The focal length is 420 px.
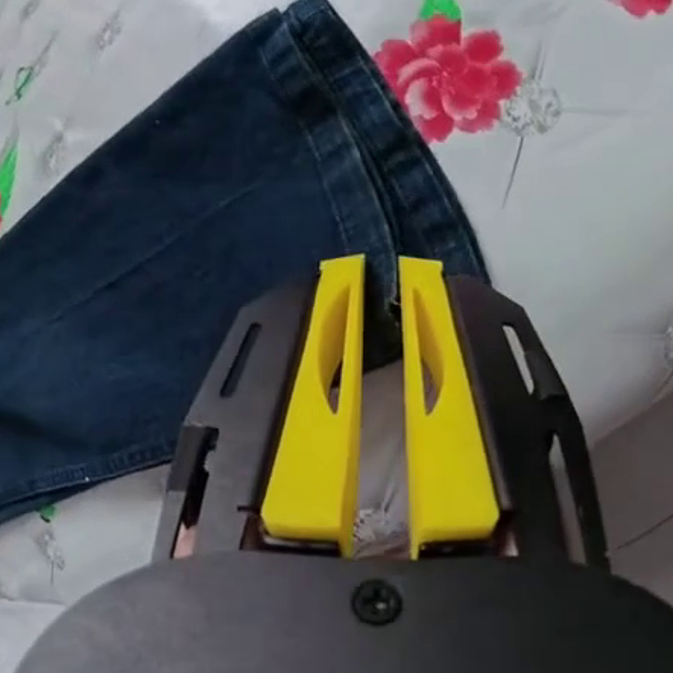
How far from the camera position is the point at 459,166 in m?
0.190

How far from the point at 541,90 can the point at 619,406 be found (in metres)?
0.159

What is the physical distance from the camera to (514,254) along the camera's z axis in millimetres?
183

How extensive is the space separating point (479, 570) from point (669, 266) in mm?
180

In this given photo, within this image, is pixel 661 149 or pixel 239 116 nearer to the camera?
pixel 661 149

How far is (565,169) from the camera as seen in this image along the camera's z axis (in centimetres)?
17.1

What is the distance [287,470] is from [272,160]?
191mm

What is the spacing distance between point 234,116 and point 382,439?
7.68 inches

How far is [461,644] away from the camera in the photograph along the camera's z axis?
0.044 m

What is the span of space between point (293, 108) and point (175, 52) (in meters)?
0.127

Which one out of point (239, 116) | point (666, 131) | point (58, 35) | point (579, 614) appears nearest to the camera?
point (579, 614)

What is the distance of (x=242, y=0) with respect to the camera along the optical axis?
0.230m

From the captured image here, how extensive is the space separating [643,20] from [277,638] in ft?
0.919

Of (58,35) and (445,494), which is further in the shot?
(58,35)

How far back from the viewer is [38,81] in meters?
0.315

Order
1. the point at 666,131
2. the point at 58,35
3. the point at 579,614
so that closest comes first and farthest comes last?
the point at 579,614
the point at 666,131
the point at 58,35

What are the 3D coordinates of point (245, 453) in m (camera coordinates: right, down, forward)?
(-0.016, 0.021, 0.074)

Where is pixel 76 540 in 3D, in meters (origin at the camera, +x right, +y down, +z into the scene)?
(-0.220, 0.178, 0.310)

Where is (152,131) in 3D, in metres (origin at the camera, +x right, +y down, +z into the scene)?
(-0.121, -0.128, 0.240)

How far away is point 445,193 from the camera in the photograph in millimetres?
188

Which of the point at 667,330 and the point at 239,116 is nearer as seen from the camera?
the point at 667,330

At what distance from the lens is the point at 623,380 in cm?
17.0

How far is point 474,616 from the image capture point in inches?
1.84
